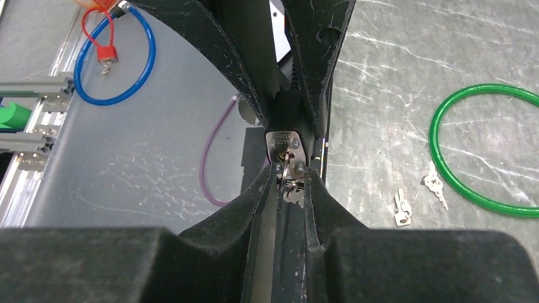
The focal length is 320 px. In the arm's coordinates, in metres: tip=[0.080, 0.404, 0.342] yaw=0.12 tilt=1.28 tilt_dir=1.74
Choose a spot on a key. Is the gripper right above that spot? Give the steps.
Key: at (403, 209)
Going straight down, the gripper lands at: (343, 239)
Error right in the image ~ 0.084 m
Error up in the image ~ 0.038 m
Image right, in the arm's axes = (cos(yaw), sin(yaw)) = (cos(0.12), sin(0.12)) = (0.993, 0.120)
Image up, in the arm's axes = (-sin(yaw), cos(yaw)) = (-0.120, 0.993)
Move = error right * image right + error up * image up = 0.084 * (0.993, 0.120) + 0.038 * (-0.120, 0.993) = (0.079, 0.048) m
Goal = tip + move = (0.080, 0.404) + (0.079, 0.048) = (0.159, 0.452) m
Distance to move = sqrt(0.079**2 + 0.048**2) = 0.092 m
Lined up (within 0.02 m)? 0.092 >= 0.02, so no
